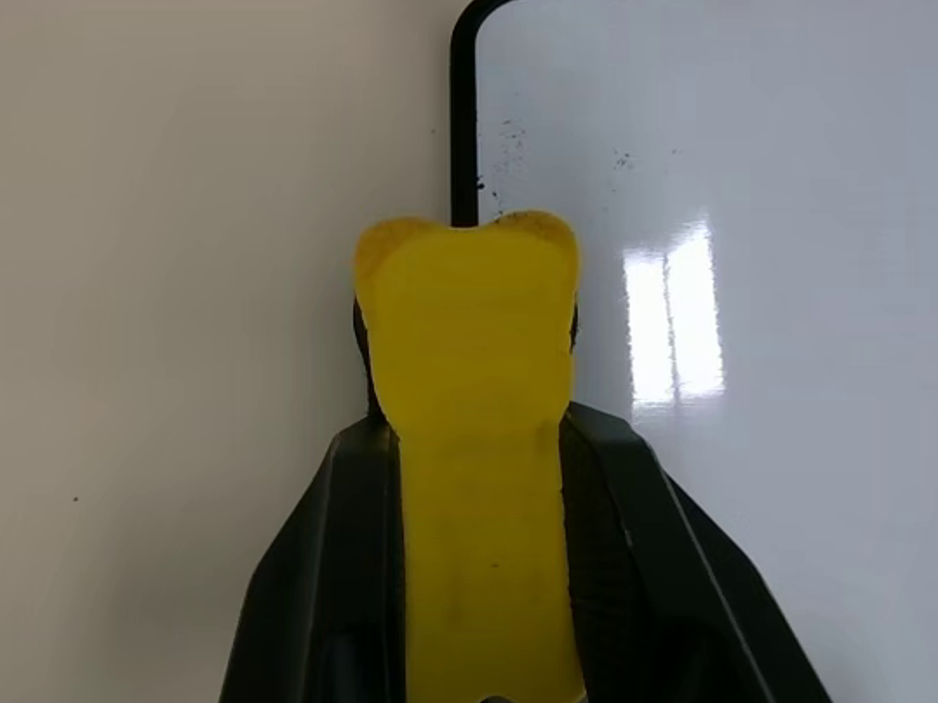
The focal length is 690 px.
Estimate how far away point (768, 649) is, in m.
0.060
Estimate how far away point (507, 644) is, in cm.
8.1
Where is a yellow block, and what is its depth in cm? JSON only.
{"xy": [469, 310], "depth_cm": 9.0}
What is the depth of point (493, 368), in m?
0.088
